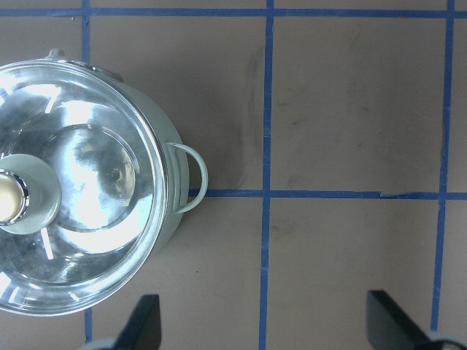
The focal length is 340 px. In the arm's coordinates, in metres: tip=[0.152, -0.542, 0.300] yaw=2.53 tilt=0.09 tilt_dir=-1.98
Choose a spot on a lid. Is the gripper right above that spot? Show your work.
Lid: pixel (83, 191)
Spot straight below the gripper: (248, 216)
Error right in the image ~ -0.200 m
Error up in the image ~ 0.040 m
Image right, in the arm's axes = (cos(yaw), sin(yaw)) = (cos(2.53), sin(2.53)) = (-0.819, 0.574)
Image up, in the arm's axes = (-sin(yaw), cos(yaw)) = (-0.574, -0.819)
Move = error right * image right + error up * image up = -0.200 * (-0.819, 0.574) + 0.040 * (-0.574, -0.819) = (0.141, -0.148) m
New position = tip + move = (0.152, -0.542) + (0.141, -0.148) = (0.293, -0.690) m
Distance to move = sqrt(0.141**2 + (-0.148)**2) = 0.204 m
Lined up (within 0.02 m)? 0.204 >= 0.02, so no
